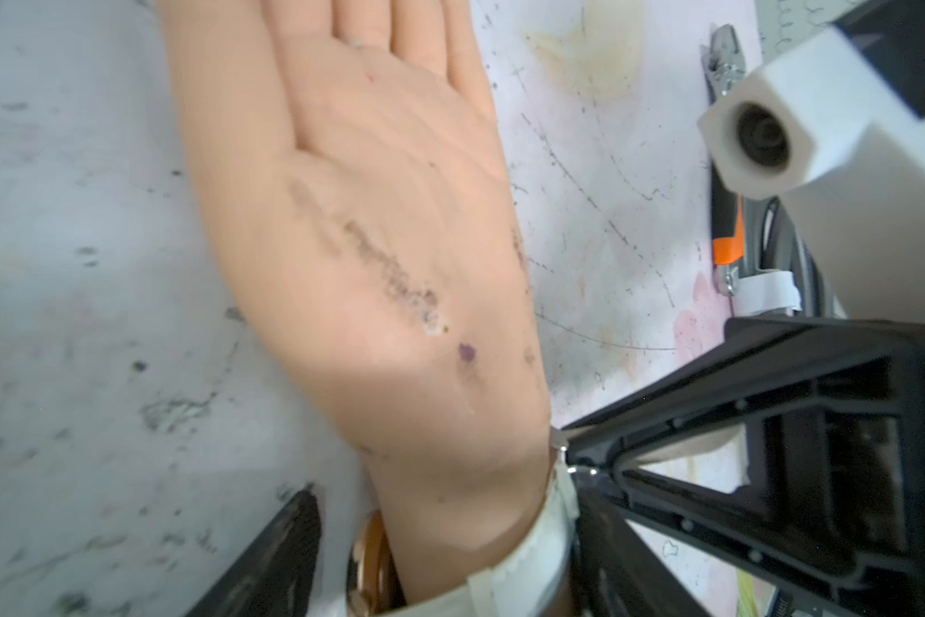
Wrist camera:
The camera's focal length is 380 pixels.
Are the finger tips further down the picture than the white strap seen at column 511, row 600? no
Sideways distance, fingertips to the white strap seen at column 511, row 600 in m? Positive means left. -0.014
